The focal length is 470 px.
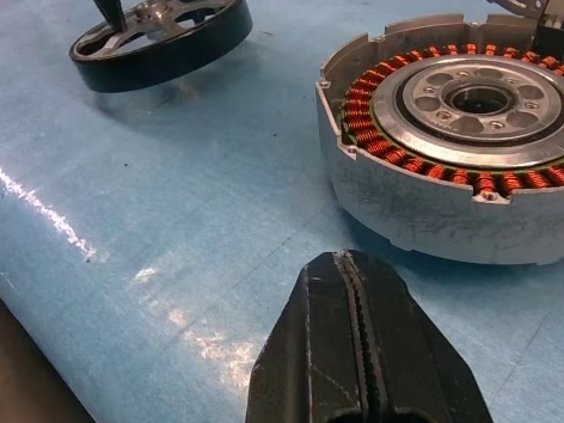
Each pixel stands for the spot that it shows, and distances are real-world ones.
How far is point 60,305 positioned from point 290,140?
10.1 cm

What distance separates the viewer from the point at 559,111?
130 millimetres

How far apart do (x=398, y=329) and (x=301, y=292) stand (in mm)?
17

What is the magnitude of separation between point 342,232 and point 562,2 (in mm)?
101

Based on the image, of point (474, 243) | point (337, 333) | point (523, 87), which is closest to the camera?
point (337, 333)

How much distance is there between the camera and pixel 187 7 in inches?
8.89

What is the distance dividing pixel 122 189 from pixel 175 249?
4.1 cm

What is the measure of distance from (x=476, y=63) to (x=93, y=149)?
15.3 cm

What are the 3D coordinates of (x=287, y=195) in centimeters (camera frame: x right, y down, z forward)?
(0.2, -0.6, 16.6)

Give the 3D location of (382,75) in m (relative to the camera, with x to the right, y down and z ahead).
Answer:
(0.034, -0.046, 0.160)

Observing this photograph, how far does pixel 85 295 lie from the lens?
0.147m

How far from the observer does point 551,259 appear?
118 mm

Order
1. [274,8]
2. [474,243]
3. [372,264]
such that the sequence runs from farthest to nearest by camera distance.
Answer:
[274,8], [474,243], [372,264]

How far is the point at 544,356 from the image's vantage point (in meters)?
0.115

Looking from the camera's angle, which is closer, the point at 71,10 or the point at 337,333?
the point at 337,333

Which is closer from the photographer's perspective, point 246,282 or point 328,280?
point 328,280

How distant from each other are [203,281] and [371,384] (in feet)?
0.293

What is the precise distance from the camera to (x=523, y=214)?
106mm

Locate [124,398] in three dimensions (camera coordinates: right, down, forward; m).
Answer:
(-0.041, 0.049, 0.123)

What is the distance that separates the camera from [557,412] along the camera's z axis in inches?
4.15

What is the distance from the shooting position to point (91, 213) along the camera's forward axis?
6.80 inches

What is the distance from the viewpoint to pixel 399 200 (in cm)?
11.9

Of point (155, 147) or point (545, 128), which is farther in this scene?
point (155, 147)
